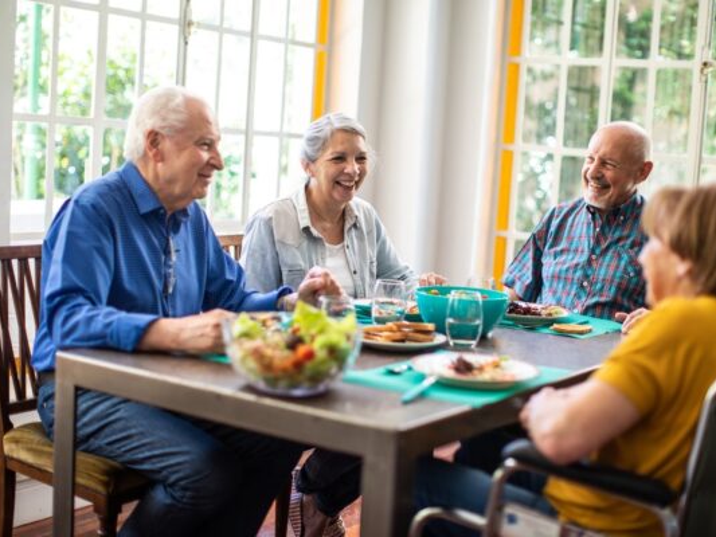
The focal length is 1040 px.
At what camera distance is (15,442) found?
95.5 inches

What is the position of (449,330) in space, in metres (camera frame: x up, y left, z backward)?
(-0.14, -0.20, -2.28)

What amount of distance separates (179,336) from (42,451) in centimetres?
59

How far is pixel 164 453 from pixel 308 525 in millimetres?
726

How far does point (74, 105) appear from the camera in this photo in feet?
11.3

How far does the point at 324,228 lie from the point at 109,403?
1.13 meters

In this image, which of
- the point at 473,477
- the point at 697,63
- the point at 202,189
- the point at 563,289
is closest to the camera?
the point at 473,477

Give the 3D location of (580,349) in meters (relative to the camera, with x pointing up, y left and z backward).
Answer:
(-0.19, -0.53, -2.44)

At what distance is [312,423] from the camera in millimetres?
1687

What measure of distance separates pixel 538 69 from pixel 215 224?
1.63m

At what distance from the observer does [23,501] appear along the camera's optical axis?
10.8 ft

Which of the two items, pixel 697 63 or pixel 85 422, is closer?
pixel 85 422

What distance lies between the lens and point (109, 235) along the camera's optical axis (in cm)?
234

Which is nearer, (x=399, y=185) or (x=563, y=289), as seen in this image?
(x=563, y=289)

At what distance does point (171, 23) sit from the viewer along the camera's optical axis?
12.2 ft

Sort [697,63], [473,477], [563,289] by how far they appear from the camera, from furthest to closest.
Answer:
[697,63], [563,289], [473,477]

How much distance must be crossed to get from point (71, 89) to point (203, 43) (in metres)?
0.62

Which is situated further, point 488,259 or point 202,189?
point 488,259

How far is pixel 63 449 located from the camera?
2084 mm

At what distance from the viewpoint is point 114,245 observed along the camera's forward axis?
2364 mm

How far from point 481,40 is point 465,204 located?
724 millimetres

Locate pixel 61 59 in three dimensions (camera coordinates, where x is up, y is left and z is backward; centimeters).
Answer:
(68, 96, -335)

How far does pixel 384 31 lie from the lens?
15.0 feet
